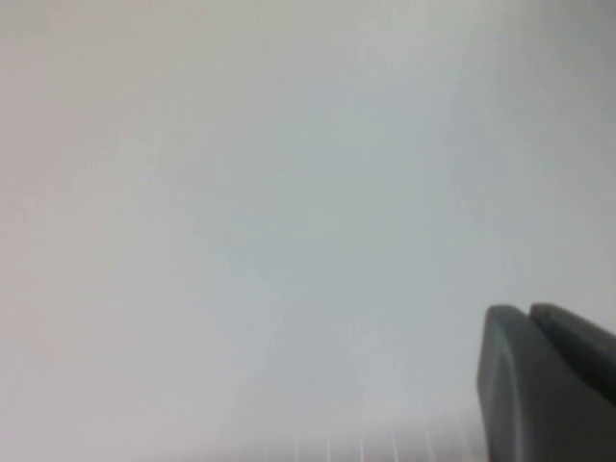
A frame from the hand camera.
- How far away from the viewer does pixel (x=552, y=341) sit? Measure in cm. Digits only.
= 8.8
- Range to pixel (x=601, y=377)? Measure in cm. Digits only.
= 7.1
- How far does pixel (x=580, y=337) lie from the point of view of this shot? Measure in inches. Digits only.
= 3.6
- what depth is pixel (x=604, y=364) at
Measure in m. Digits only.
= 0.079
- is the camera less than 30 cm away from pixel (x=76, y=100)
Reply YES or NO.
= NO
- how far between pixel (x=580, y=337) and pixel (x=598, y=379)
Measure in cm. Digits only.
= 2.3
